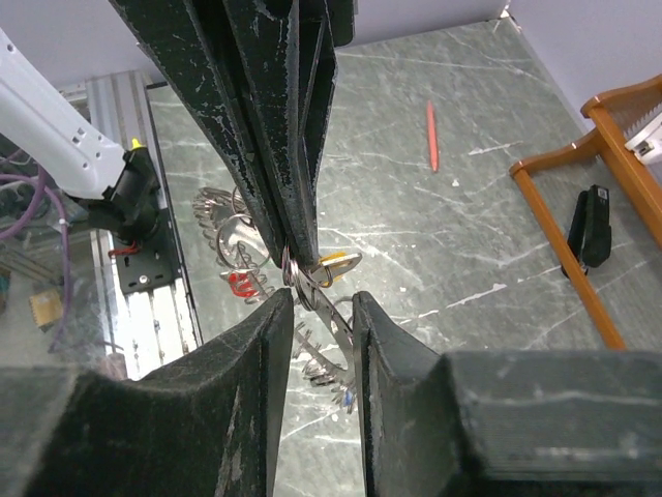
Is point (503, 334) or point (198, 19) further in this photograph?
point (503, 334)

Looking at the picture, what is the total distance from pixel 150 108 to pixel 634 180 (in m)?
0.717

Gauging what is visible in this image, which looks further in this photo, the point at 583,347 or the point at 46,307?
the point at 46,307

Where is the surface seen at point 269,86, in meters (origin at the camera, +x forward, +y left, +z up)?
(0.102, 0.017, 0.040)

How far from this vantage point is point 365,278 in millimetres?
585

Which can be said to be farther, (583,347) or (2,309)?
(2,309)

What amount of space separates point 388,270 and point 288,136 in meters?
0.494

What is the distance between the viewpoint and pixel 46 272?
1.191 metres

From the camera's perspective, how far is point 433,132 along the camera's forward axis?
2.270ft

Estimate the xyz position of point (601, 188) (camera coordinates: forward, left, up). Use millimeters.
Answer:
(619, -404, 87)

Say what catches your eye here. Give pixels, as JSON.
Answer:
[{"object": "yellow-orange key", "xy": [333, 256]}]

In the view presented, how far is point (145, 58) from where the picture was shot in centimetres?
68.9

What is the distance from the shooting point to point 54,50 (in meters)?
0.624

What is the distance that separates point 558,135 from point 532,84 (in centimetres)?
11.7

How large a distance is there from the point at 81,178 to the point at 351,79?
48.5 centimetres

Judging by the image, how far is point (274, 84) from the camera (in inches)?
3.99

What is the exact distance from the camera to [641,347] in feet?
1.887

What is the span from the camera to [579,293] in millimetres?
596
